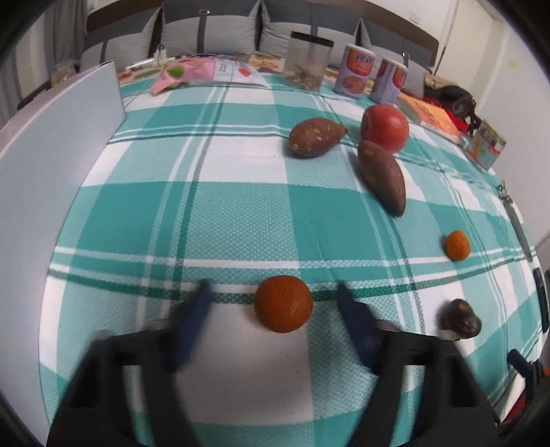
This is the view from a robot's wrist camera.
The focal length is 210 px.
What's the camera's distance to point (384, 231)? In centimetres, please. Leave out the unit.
16.6
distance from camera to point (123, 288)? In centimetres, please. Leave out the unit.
11.2
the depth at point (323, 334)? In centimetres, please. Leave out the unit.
11.4
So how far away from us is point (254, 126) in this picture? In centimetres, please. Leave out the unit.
23.5
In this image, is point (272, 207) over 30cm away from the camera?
no
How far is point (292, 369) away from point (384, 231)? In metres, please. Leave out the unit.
0.132
